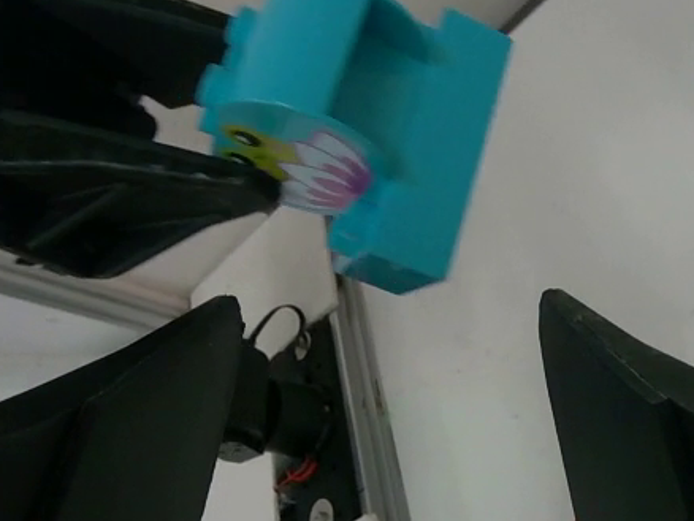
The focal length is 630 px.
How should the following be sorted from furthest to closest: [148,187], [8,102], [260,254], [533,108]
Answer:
[260,254], [533,108], [8,102], [148,187]

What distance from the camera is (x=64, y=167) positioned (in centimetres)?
15.6

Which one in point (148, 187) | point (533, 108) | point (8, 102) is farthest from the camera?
point (533, 108)

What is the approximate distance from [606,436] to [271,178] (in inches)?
3.86

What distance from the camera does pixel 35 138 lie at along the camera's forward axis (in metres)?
0.156

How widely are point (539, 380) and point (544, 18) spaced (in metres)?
0.326

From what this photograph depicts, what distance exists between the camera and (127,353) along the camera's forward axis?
110 millimetres

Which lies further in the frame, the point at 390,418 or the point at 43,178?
the point at 390,418

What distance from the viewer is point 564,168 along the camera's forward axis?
1.533ft

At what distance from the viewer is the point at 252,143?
14.1 centimetres

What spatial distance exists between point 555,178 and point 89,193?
1.247ft

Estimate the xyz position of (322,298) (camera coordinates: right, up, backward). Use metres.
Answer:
(-0.024, -0.038, -0.651)

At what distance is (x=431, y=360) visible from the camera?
0.514m

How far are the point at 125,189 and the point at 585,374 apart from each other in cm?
12.2

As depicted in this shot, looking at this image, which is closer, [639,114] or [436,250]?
[436,250]

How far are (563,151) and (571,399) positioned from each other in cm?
39.5

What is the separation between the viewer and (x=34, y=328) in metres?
0.787

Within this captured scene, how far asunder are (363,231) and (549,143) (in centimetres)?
39.5

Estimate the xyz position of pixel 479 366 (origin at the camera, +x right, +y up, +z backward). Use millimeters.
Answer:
(101, -80, -473)

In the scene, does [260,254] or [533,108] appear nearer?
[533,108]

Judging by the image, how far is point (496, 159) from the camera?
529 mm

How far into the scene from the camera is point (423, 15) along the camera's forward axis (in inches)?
25.12

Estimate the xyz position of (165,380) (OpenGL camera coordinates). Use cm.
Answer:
(-2.9, -2.0, -10.7)
